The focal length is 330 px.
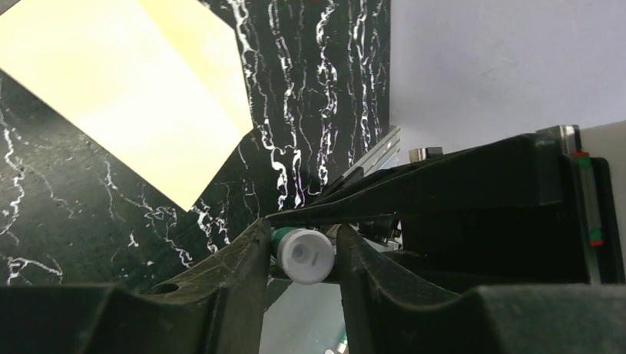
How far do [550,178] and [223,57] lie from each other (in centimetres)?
32.0

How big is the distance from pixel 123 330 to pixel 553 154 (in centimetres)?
11.8

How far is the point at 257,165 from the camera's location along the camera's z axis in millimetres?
446

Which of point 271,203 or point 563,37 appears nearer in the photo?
point 271,203

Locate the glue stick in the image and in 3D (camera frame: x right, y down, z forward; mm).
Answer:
[306,257], at (-3, 29, 120)

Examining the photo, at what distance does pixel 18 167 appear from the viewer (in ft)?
0.775

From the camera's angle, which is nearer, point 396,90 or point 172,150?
point 172,150

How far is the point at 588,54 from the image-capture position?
554 mm

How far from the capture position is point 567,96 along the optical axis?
23.47 inches

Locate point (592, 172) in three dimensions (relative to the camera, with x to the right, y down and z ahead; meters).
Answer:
(0.088, -0.001, 0.105)

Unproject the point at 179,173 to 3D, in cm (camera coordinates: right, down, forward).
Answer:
(-14.1, -0.3, 34.7)

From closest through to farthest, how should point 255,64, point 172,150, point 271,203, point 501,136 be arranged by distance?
point 172,150 → point 255,64 → point 271,203 → point 501,136

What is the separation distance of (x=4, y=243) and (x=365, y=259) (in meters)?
0.285

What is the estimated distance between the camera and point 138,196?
0.317 metres

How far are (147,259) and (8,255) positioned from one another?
116 mm

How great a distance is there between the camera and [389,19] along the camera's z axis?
0.664 metres

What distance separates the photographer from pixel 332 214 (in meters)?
0.149

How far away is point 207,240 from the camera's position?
40.3 centimetres
